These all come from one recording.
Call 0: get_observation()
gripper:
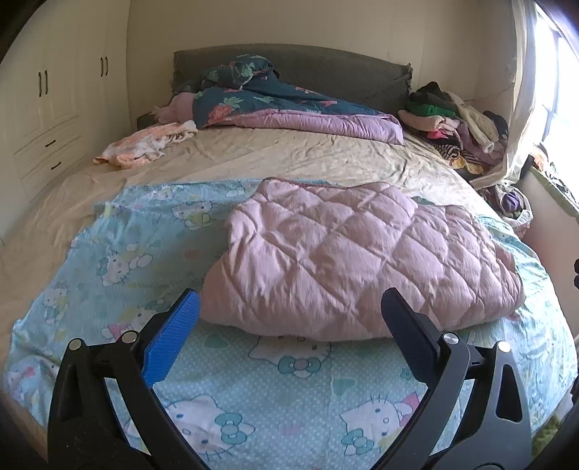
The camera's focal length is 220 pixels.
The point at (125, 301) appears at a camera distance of 27.3 centimetres.
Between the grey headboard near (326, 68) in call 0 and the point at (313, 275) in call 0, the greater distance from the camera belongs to the grey headboard near (326, 68) in call 0.
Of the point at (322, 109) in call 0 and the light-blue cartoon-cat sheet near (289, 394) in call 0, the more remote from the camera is the point at (322, 109) in call 0.
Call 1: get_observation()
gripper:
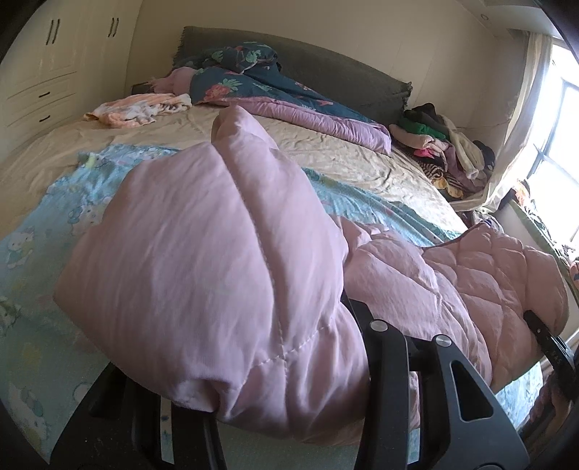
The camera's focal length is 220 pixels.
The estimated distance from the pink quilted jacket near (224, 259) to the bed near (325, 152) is 86.3 centimetres.
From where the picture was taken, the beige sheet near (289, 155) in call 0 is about 79.3 centimetres away.
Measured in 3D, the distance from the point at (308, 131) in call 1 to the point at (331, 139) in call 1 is 12.1 centimetres.
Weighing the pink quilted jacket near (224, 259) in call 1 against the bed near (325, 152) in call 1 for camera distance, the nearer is the pink quilted jacket.
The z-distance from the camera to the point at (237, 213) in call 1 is 6.8 centimetres.
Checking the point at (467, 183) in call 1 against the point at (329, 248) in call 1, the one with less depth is the point at (329, 248) in call 1.
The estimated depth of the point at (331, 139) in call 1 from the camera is 109.3 centimetres.
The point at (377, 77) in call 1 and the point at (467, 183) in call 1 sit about 125.1 centimetres from each other.
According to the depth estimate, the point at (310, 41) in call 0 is 151.0 centimetres from the camera.
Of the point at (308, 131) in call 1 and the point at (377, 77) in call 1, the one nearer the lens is the point at (308, 131) in call 1.
